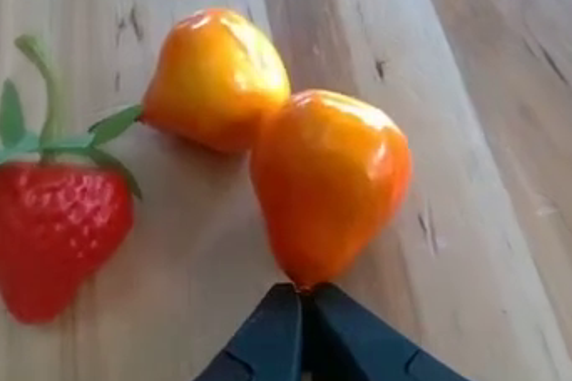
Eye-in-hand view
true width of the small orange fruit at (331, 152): 31 millimetres
